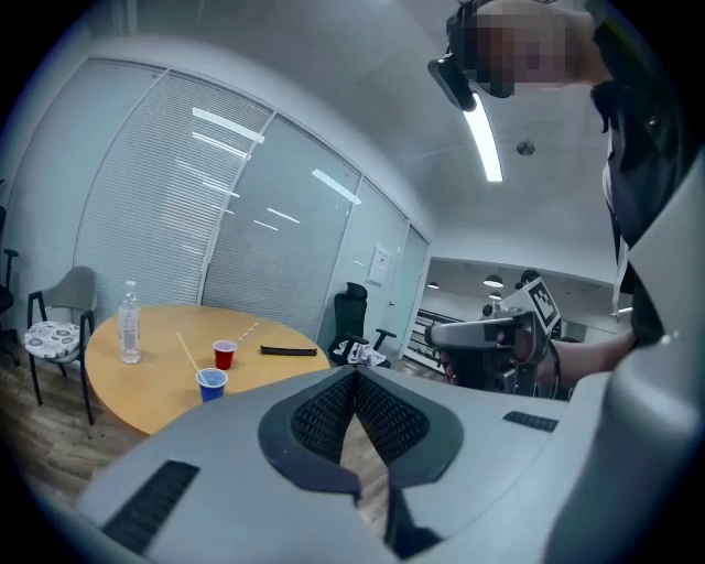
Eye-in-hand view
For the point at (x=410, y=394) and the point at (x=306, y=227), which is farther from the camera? The point at (x=306, y=227).
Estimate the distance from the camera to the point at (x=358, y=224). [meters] About 1.80 metres from the camera.
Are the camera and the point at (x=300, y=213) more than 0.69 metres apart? yep
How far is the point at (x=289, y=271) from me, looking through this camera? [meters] I'd say 1.39 metres.
